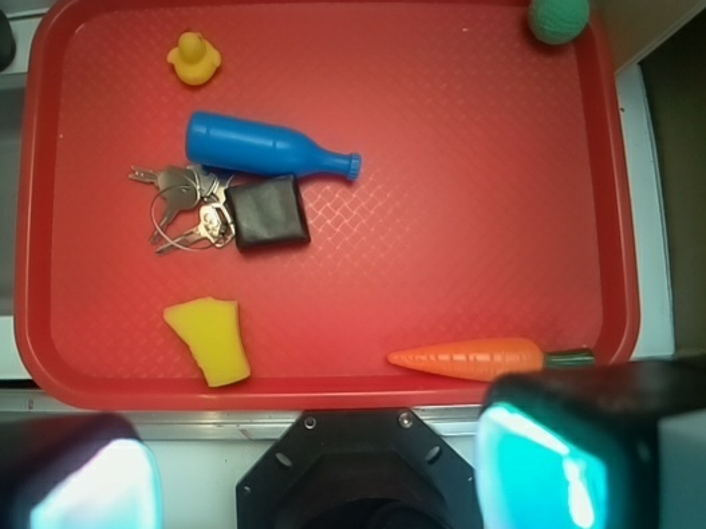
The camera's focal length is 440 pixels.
Prompt: Let me check the distance from the red tray seen at [477, 225] to the carrot seen at [472, 356].
Options: 5.6cm | 9.2cm
Response: 9.2cm

Prompt: Judging from the image, how far is the spot at [178, 398] from the spot at [130, 297]?
Options: 4.7cm | 7.7cm
Response: 7.7cm

Prompt: From where this photo was taken, how far away is the red tray seen at [477, 225]?
Options: 31.4cm | 56.6cm | 17.5cm
Response: 31.4cm

Prompt: The carrot seen at [472, 356] — depth?
Options: 9.0cm | 5.1cm | 28.3cm | 16.0cm
Response: 28.3cm

Prompt: How far does the spot at [168, 295] lie from the point of view of this shot?
Options: 6.8cm | 14.1cm | 29.1cm | 59.9cm
Response: 29.1cm

Prompt: Let me know the depth of the spot at [178, 398].
Options: 14.9cm | 48.9cm | 27.0cm | 8.2cm
Response: 27.0cm

Prompt: how far is it the spot at [51, 35] to the spot at [168, 295]
Options: 13.9cm | 21.0cm | 9.3cm | 6.1cm
Response: 21.0cm

Prompt: distance from camera to the spot at [130, 297]?
Options: 28.9cm | 15.1cm | 7.9cm
Response: 28.9cm

